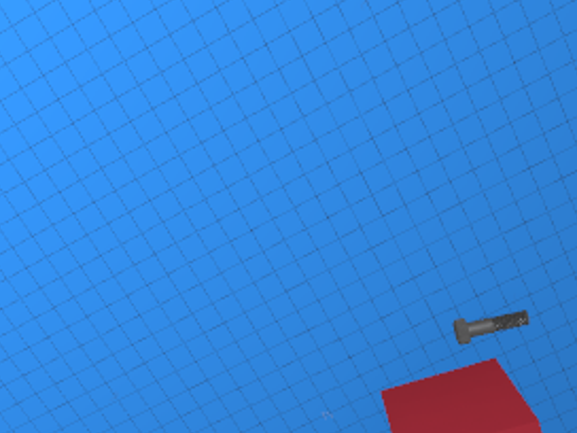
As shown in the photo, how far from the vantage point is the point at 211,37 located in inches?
8.83

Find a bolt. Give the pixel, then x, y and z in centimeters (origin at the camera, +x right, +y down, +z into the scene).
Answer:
(488,325), at (7.5, 4.2, 23.9)

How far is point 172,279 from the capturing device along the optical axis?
0.243 meters

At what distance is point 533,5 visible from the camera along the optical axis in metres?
0.221

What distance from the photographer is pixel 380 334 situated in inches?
9.75
